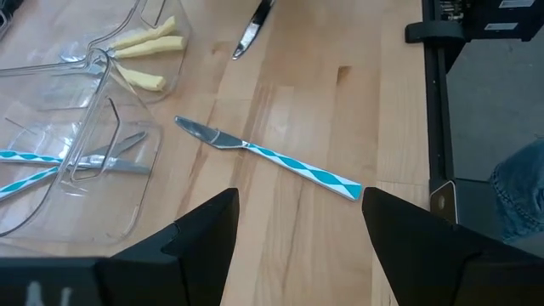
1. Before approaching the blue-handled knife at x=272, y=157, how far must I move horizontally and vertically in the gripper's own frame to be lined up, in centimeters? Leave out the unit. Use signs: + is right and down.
[-1.3, 4.0]
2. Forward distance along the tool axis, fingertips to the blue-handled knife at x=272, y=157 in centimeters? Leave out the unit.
16.1
